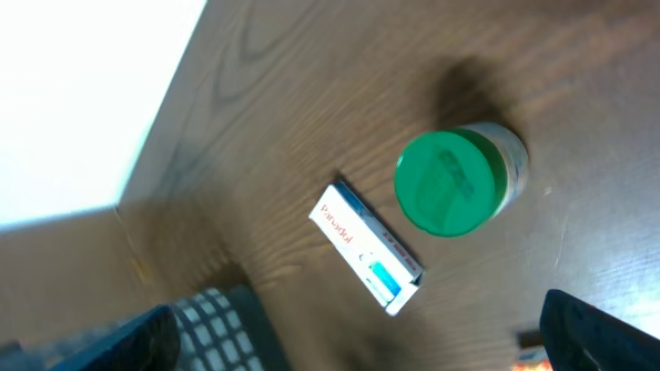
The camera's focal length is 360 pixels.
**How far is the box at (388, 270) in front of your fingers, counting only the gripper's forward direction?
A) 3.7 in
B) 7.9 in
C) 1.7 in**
B

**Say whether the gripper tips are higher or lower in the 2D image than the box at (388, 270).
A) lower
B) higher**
A

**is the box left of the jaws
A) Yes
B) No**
B

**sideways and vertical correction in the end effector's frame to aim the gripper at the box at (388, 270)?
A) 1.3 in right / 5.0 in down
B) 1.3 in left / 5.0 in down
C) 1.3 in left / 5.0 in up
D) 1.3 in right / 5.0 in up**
A

